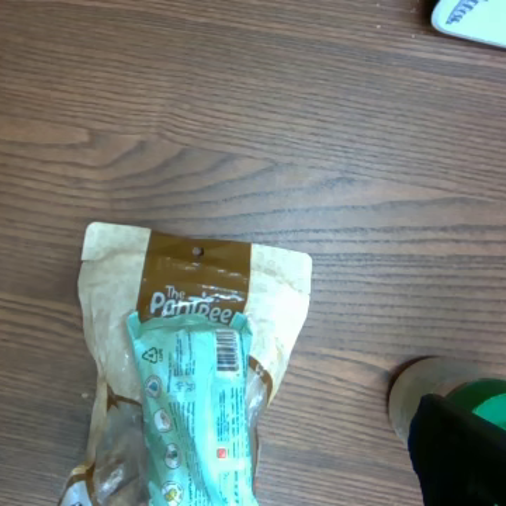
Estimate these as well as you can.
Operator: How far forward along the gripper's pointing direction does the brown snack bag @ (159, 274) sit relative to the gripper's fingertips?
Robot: 18.6 cm
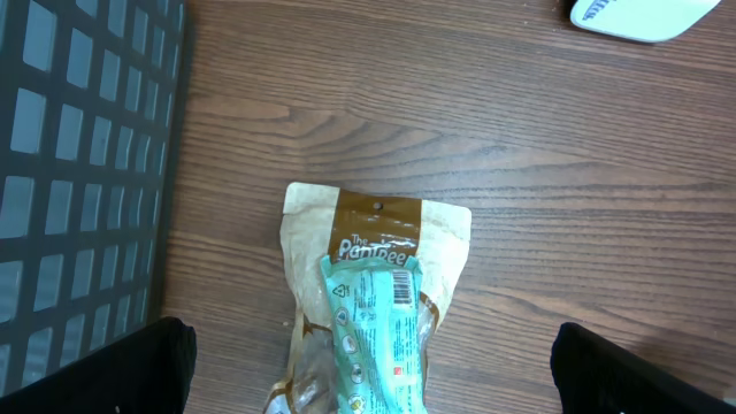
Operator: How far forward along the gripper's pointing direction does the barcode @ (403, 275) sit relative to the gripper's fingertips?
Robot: 15.5 cm
